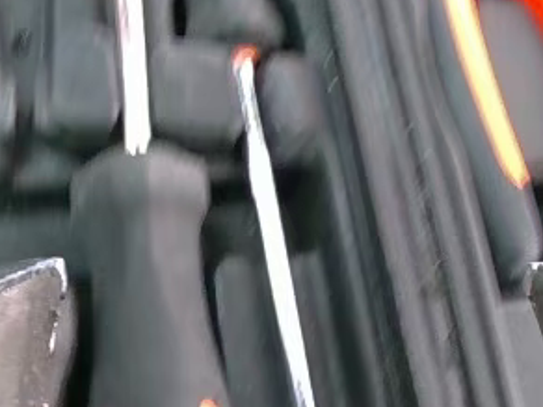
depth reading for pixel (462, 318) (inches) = 5.3
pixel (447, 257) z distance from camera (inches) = 5.4
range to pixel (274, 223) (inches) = 5.5
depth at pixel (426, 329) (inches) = 5.2
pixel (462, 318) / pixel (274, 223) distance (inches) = 1.5
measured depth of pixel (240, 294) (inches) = 5.4
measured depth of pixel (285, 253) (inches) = 5.5
